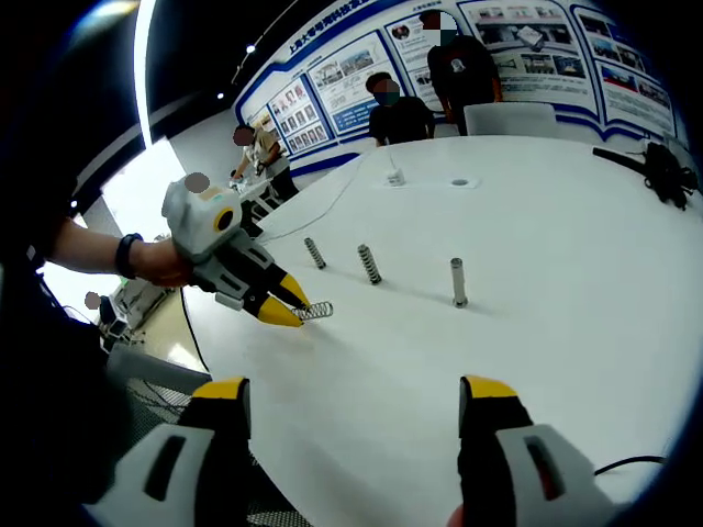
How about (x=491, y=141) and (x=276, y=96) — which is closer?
(x=491, y=141)

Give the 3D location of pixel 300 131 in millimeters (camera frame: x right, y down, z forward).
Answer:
(-845, -2144, 2974)

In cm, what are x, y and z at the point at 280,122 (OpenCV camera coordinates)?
(-123.3, -245.3, 306.4)

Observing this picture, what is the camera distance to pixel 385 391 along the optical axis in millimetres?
190

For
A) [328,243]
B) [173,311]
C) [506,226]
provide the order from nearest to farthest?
[506,226]
[328,243]
[173,311]

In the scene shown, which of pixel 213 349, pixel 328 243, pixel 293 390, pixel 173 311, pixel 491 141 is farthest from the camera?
pixel 173 311

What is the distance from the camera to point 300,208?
737mm

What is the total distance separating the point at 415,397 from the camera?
0.571 ft

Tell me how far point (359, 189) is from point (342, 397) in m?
0.59

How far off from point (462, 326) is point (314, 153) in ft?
11.65

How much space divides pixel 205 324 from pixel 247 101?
4629 millimetres

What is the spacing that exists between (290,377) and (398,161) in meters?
0.77

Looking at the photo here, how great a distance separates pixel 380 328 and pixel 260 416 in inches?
6.74

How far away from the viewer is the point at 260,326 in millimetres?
331

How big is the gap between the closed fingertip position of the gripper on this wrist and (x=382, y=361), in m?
0.10

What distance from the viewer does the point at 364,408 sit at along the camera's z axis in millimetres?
183

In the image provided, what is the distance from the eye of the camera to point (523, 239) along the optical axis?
259mm

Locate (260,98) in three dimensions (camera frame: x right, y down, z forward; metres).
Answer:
(-1.631, -2.985, 2.882)

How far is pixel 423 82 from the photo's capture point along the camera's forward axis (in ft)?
5.06

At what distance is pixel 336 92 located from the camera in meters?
2.16

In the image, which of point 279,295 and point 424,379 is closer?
point 424,379

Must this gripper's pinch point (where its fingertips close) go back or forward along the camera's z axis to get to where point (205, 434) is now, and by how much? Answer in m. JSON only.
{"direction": "back", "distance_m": 0.067}

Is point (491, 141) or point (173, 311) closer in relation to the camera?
point (491, 141)

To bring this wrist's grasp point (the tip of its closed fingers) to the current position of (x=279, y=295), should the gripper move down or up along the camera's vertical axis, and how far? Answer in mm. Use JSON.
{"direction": "up", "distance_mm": 35}

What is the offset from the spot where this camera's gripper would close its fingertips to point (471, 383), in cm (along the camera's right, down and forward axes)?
(5.4, -0.5, -2.9)

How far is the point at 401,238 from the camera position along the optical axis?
0.37 metres

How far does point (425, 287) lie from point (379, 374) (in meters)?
0.12
